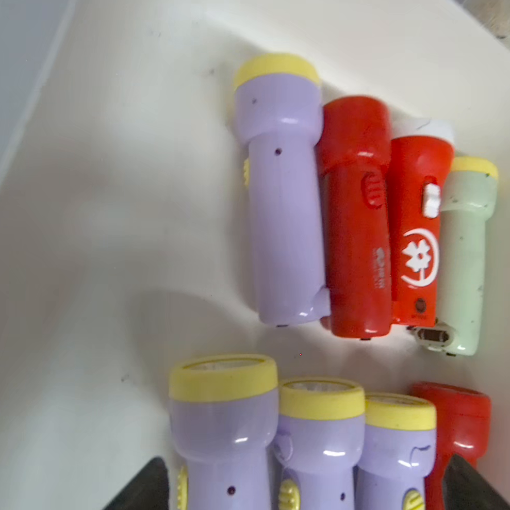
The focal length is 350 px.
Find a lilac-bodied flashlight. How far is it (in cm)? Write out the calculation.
Position in the image: (277, 83)
Endpoints: (248, 190), (318, 188)
Span in the image = sqrt((318 - 248)**2 + (190 - 188)**2) = 70 px
Real span ~ 3.4 cm
Depth = focal length * real span / span in the image = 350 * 3.4 / 70 = 17.0 cm
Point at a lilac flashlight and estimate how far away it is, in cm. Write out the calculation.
Position in the image: (322, 405)
Endpoints: (280, 482), (353, 486)
Span in the image = sqrt((353 - 280)**2 + (486 - 482)**2) = 73 px
Real span ~ 3.3 cm
Depth = focal length * real span / span in the image = 350 * 3.3 / 73 = 15.8 cm
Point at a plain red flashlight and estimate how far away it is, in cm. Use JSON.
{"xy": [352, 147], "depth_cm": 18.3}
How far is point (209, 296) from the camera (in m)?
0.175
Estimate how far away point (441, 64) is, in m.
0.212
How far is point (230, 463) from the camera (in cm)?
13.2
